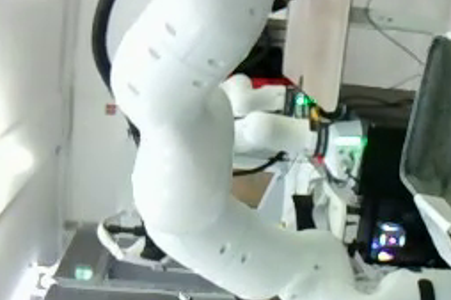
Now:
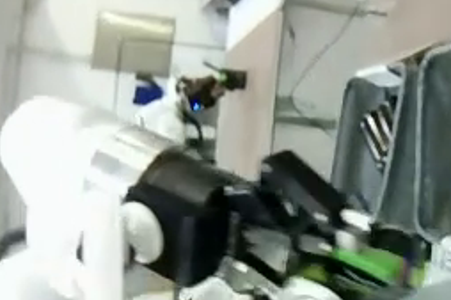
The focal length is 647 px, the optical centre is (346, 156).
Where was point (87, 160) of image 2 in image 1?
moved
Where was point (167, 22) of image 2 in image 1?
out of view
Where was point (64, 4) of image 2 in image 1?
out of view
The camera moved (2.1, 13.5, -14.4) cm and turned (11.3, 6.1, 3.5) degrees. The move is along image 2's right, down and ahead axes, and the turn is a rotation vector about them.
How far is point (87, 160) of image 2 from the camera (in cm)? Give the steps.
Same point in image 1: it moved, so can't triangulate
Depth by eye ≈ 45.7 cm
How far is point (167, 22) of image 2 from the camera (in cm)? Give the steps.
Same point in image 1: out of view, so can't triangulate
Depth by eye ≈ 608.2 cm
